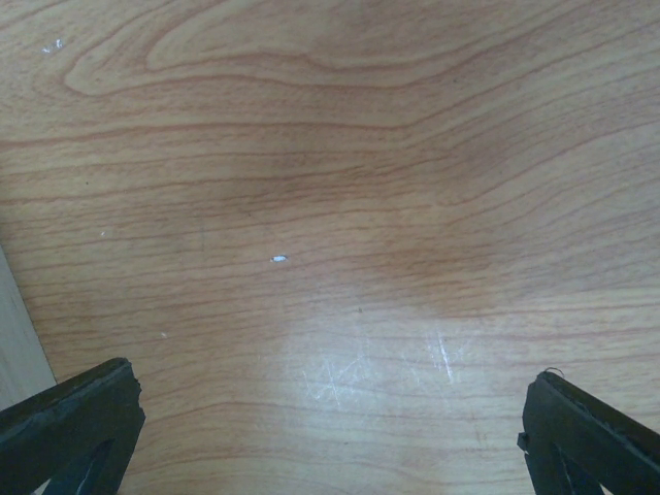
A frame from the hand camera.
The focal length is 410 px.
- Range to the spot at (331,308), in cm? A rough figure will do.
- roughly 13 cm
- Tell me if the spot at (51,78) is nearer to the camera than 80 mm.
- no
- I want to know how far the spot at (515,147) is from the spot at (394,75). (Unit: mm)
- roughly 39 mm
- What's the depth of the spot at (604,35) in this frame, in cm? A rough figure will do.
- roughly 10 cm
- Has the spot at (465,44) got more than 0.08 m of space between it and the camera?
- yes
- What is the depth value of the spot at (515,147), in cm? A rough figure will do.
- roughly 11 cm
